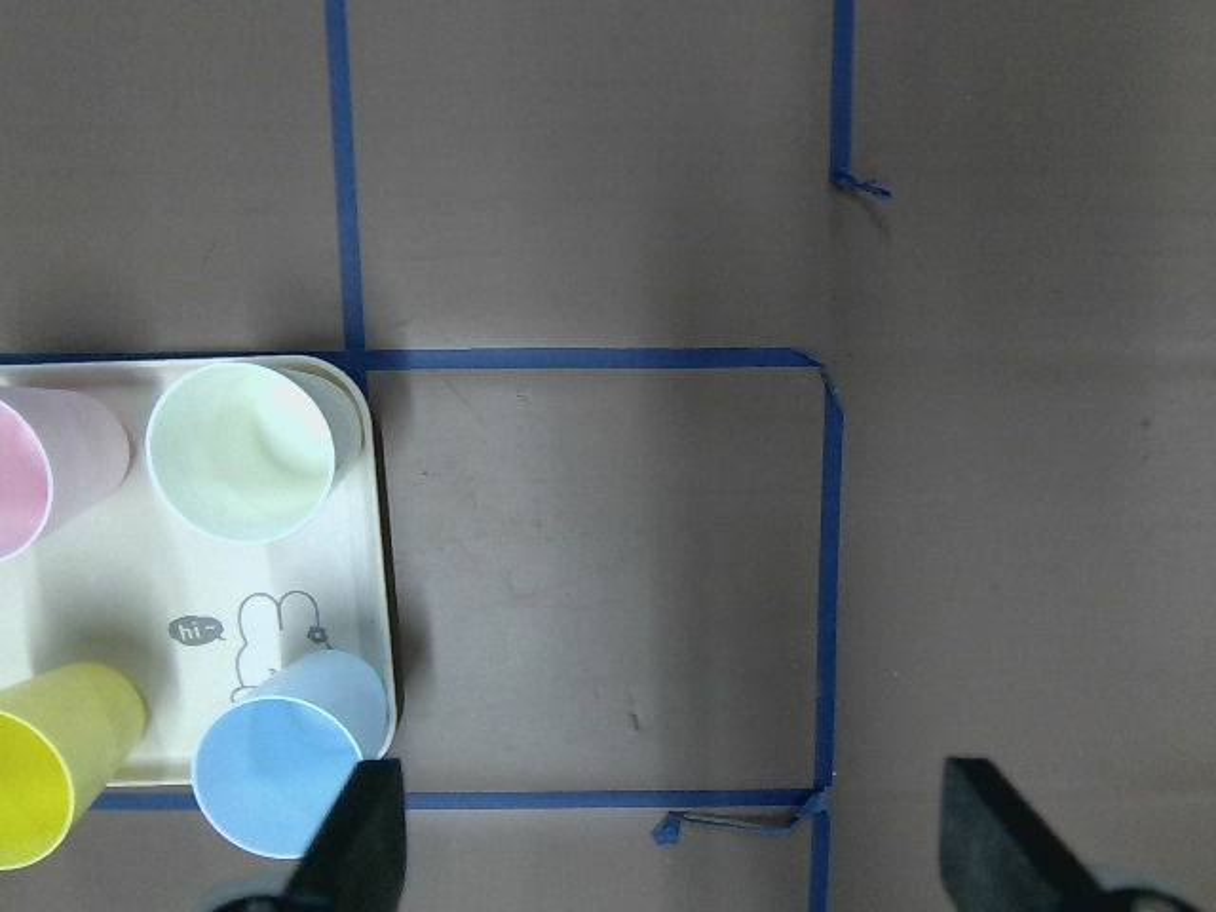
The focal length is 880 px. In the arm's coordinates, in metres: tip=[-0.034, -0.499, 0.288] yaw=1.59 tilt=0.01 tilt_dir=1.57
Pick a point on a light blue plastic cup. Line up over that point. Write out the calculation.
Light blue plastic cup: at (276, 759)
Going straight down, the gripper lands at: (633, 506)
Gap right in the picture ~ -0.182 m
Gap up in the picture ~ -0.121 m
Picture right, in the arm's axes = (cos(yaw), sin(yaw)) = (cos(1.59), sin(1.59)) = (-0.019, 1.000)
Picture up, in the arm's axes = (-sin(yaw), cos(yaw)) = (-1.000, -0.019)
Move = gap right * picture right + gap up * picture up = -0.182 * (-0.019, 1.000) + (-0.121) * (-1.000, -0.019) = (0.124, -0.180) m
New position = tip + move = (-0.034, -0.499) + (0.124, -0.180) = (0.090, -0.679) m
Length of the move = sqrt(0.124**2 + (-0.180)**2) = 0.219 m
Already lined up (within 0.02 m)? 0.219 >= 0.02, so no
